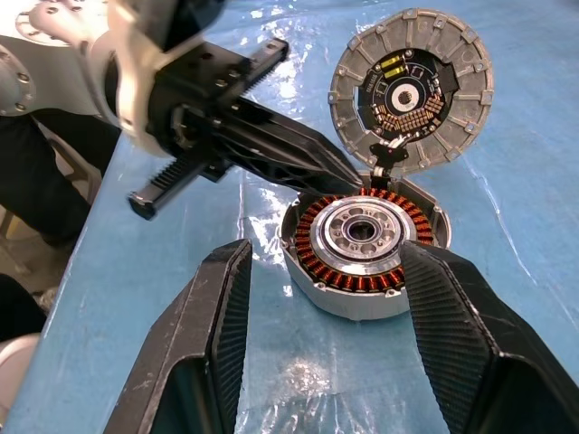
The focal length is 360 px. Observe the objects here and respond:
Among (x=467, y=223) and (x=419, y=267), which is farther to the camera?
(x=467, y=223)

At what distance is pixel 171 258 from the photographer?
0.801 feet

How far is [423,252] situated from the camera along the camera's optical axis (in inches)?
3.50

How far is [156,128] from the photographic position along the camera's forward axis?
17.2 cm

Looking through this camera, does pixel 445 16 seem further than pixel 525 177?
No

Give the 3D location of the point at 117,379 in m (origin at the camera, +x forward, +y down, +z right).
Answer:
(0.190, 0.087, -0.090)

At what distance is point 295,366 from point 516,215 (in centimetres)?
16.9

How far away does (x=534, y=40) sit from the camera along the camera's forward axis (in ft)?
1.262

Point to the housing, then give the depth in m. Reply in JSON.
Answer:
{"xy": [361, 243], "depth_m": 0.195}

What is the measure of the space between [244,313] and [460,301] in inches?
1.84

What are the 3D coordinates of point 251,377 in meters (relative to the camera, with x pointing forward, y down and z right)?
(0.182, 0.082, -0.017)

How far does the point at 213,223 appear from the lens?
261 mm

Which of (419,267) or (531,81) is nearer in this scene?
(419,267)

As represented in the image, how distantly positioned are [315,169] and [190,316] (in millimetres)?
104

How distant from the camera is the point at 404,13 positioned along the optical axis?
19.5cm

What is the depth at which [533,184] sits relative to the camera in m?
0.243

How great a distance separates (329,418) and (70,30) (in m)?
0.228

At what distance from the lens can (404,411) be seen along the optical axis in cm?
16.2
